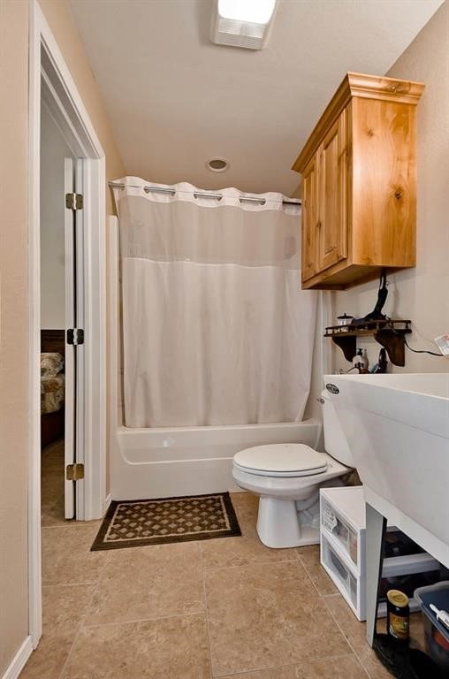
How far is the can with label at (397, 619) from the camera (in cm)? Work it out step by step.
Edge pixels: (398, 589), (398, 641)
Physical size: about 16.2 cm
Size in the image = 641 - 589 = 52 px
Focal length: about 320 px
Depth = focal length * physical size / size in the image = 320 * 16.2 / 52 = 99.7 cm
